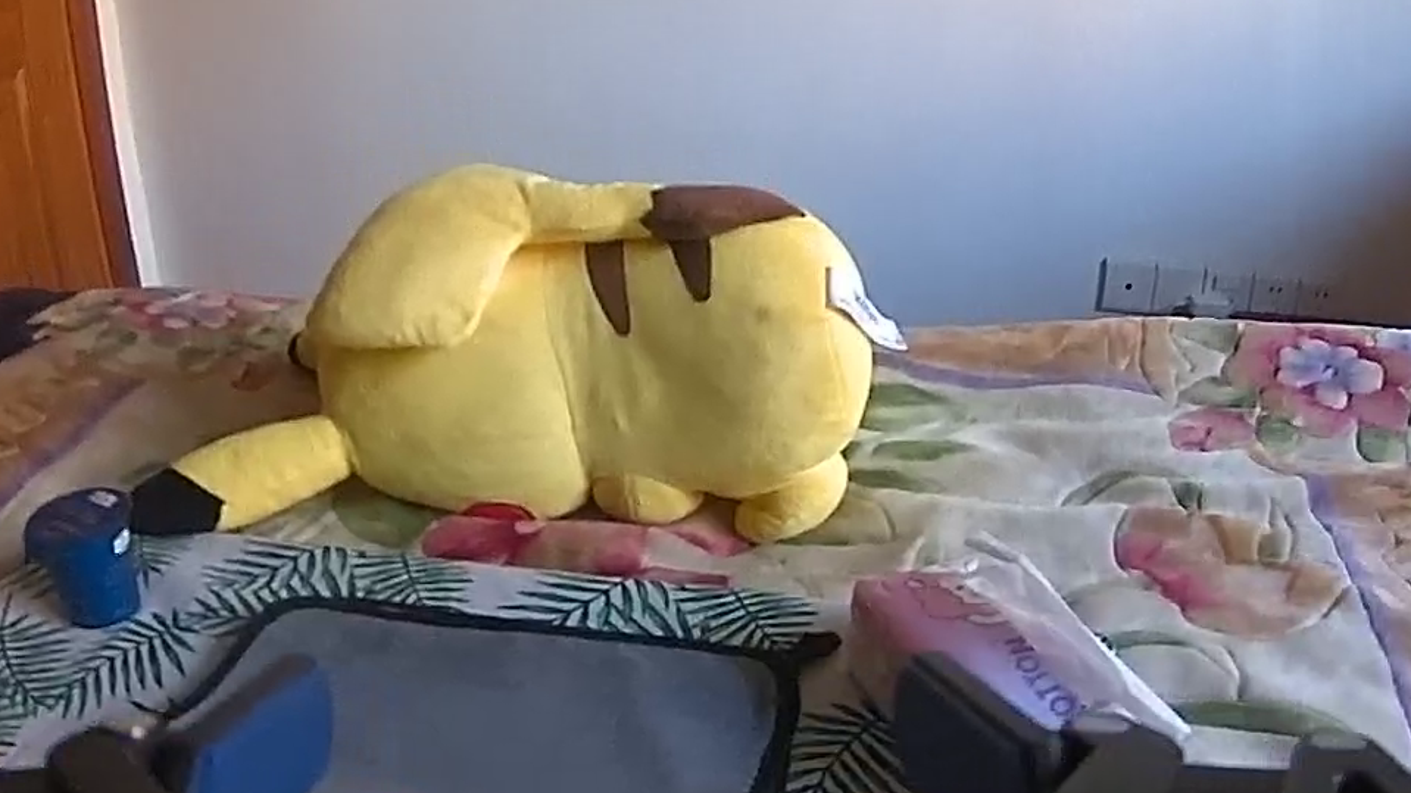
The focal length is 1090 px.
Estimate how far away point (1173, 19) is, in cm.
134.0
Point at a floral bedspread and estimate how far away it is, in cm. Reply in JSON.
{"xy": [1255, 508], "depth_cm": 65.2}
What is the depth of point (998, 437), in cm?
77.0
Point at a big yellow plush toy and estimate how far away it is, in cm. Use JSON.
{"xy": [536, 343], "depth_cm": 68.3}
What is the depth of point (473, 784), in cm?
44.8
